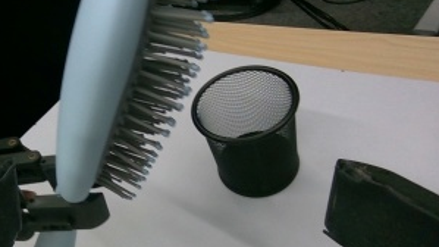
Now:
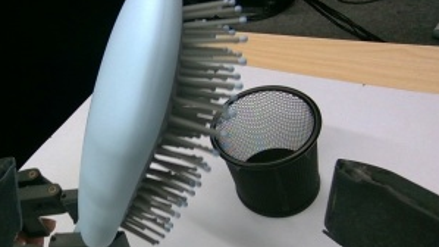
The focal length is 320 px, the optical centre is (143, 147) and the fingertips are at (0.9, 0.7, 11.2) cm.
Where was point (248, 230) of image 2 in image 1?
[228, 209]
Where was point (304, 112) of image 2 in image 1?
[283, 91]
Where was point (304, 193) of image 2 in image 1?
[283, 172]
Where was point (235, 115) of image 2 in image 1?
[216, 93]
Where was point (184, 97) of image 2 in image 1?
[153, 52]
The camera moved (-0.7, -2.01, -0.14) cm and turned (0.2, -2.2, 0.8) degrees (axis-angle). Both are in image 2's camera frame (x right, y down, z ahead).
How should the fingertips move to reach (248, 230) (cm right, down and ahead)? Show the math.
In image 1: (228, 209)
Lens distortion: small
Without the rotation = (228, 209) rotated by (-0.2, 2.2, -0.8) degrees = (242, 210)
Disparity in y = 210 − 230 = -20 px
Pixels from centre = 210 − 147 = 63 px
Depth = (focal length × move down − pixels from centre × move ahead) / disparity = (320 × (-2.01) − 63 × (-0.14)) / (-20) = (-643.2 − (-8.82)) / (-20) = -634.38 / (-20) = 31.7 cm
Right of the camera = (x − centre x) × depth / focal length = (248 − 143) × 31.7 / 320 = 10.4 cm
Down from the camera = (y − centre y) × depth / focal length = (230 − 147) × 31.7 / 320 = 8.2 cm
From the fingertips = (right, down, depth) − fingertips = (10.4, 8.2, 31.7) − (0.9, 0.7, 11.2) = (9.5, 7.5, 20.5) cm
Between the fingers? no
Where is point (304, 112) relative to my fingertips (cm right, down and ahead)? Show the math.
In image 1: (283, 91)
Lens distortion: small
Without the rotation = (283, 91) rotated by (-0.2, 2.2, -0.8) degrees = (297, 89)
Disparity in y = 89 − 112 = -23 px
Pixels from centre = 89 − 147 = -58 px
Depth = (focal length × move down − pixels from centre × move ahead) / disparity = (320 × (-2.01) − (-58) × (-0.14)) / (-23) = (-643.2 − 8.12) / (-23) = -651.32 / (-23) = 28.3 cm
Right of the camera ≈ 14.4 cm
Down from the camera ≈ -3.1 cm
From the fingertips = (right, down, depth) − fingertips = (14.4, -3.1, 28.3) − (0.9, 0.7, 11.2) = (13.5, -3.8, 17.1) cm
Between the fingers? no
